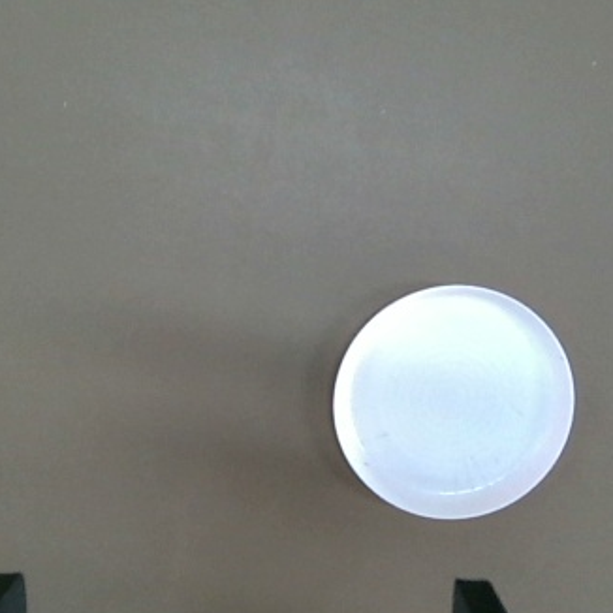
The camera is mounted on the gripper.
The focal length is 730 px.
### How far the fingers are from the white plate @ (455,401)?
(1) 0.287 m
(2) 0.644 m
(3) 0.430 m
(3)

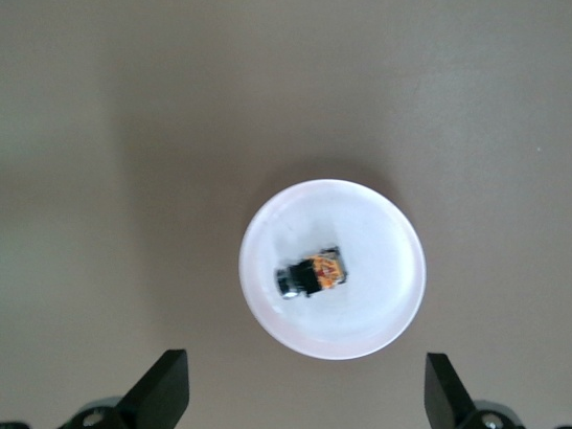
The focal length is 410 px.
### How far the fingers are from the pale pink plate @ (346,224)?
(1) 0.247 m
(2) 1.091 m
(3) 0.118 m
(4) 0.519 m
(1)

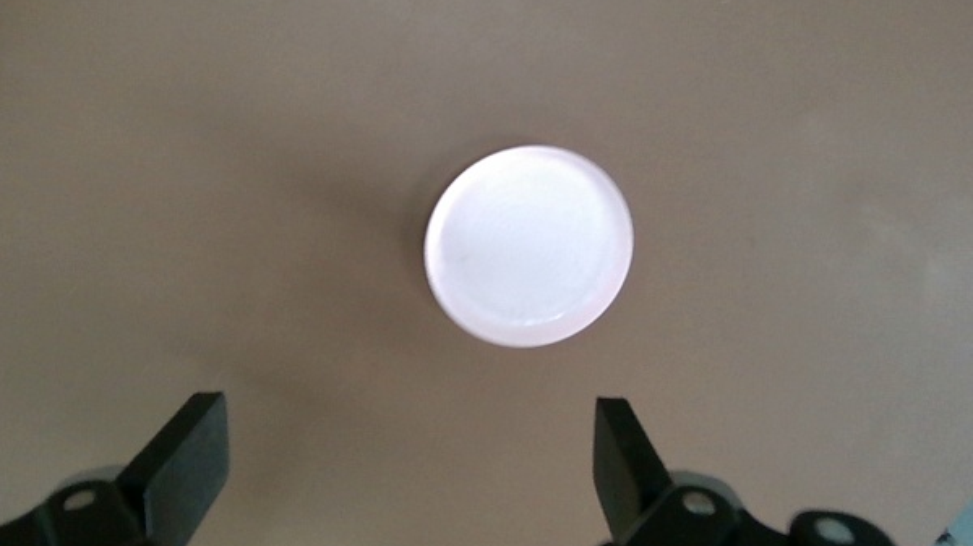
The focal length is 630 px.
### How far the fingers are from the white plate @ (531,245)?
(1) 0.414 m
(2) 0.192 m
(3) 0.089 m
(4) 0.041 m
(1)

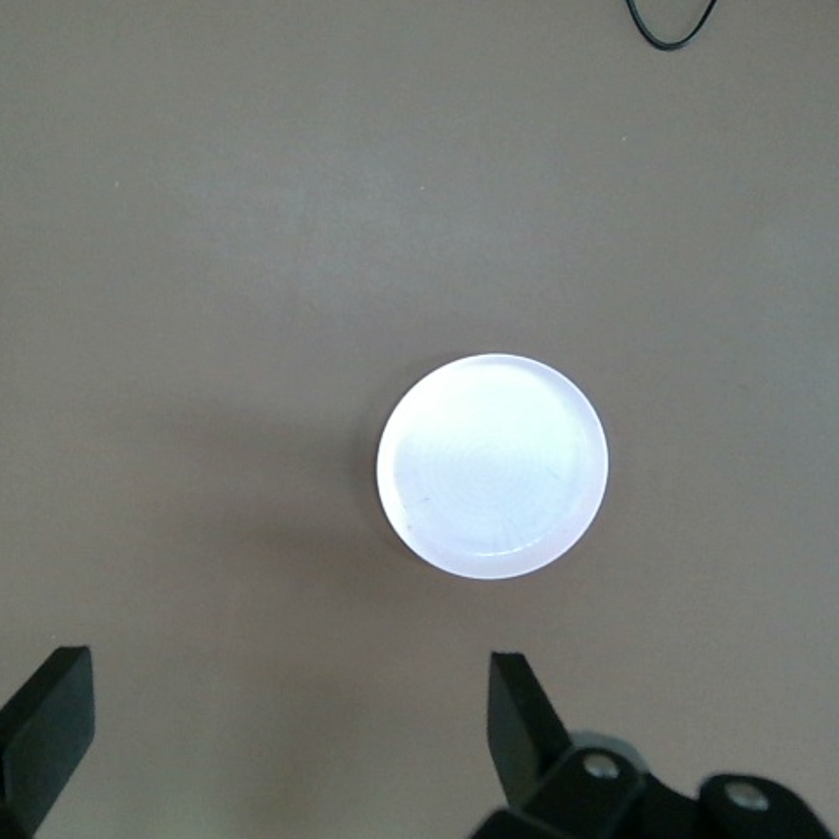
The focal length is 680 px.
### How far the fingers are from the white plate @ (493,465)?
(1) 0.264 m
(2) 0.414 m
(2)

